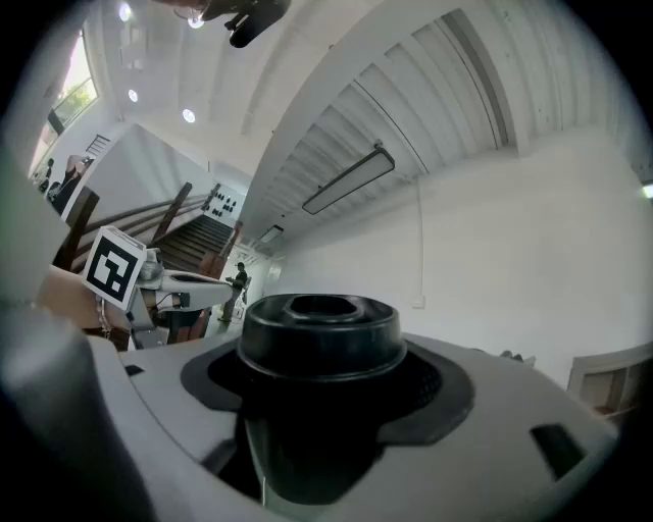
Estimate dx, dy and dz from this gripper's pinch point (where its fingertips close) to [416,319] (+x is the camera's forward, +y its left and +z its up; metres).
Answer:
(0.886, -0.697, -0.413)

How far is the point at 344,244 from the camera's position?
6.970ft

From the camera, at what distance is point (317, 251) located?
8.752 feet

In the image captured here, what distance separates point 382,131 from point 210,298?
1660 millimetres

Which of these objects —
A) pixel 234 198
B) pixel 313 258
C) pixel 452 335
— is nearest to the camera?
pixel 452 335

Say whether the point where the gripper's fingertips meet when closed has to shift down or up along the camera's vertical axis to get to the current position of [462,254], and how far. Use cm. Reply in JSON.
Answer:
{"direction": "up", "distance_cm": 7.0}

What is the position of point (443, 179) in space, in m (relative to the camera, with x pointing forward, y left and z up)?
(1.202, -1.180, 0.758)

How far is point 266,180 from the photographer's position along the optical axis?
194.0 centimetres

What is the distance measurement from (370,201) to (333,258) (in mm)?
966

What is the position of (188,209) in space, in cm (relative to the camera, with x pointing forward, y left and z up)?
(321.0, 357.0, 125.0)

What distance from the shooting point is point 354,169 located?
3.997 feet

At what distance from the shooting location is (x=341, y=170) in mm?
1675

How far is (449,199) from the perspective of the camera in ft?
3.62

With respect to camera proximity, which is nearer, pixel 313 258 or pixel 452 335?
pixel 452 335

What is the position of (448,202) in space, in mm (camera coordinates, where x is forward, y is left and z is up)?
(1100, -1101, 480)

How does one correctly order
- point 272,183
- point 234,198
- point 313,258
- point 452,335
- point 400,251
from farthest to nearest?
point 234,198
point 313,258
point 272,183
point 400,251
point 452,335

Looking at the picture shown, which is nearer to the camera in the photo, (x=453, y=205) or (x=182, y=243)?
(x=453, y=205)

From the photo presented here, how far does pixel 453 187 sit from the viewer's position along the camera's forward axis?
1093 mm

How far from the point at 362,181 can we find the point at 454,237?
2.985 ft

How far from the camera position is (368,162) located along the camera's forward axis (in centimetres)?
110.9

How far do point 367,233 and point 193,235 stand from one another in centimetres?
415.2

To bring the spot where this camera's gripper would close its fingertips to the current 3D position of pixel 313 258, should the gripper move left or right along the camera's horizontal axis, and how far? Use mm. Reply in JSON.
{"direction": "left", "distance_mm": 163}

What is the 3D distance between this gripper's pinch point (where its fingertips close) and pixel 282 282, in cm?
347.6

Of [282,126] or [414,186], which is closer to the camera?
[282,126]

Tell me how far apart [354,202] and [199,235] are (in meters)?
3.97

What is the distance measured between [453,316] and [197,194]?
18.207ft

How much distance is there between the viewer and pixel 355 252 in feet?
6.13
